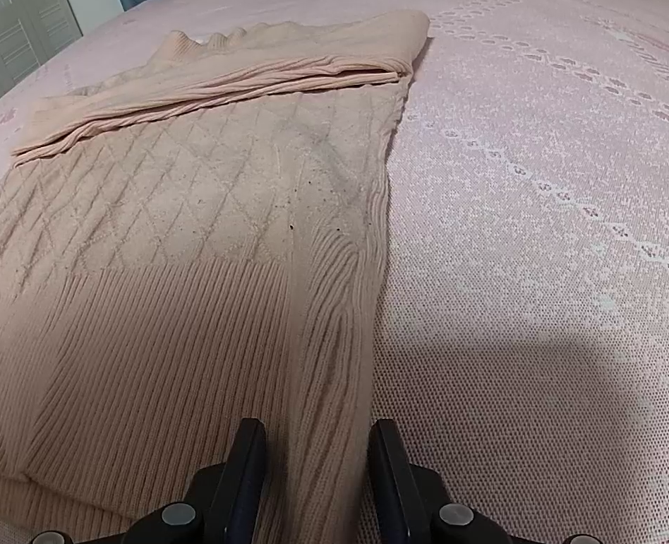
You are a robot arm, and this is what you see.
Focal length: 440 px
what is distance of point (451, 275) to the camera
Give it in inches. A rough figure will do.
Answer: 6 in
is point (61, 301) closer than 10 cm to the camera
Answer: no
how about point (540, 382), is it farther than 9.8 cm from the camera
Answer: yes
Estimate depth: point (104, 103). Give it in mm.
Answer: 329 mm
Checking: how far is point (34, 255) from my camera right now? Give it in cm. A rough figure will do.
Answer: 21 cm
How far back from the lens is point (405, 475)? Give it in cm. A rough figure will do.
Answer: 8 cm
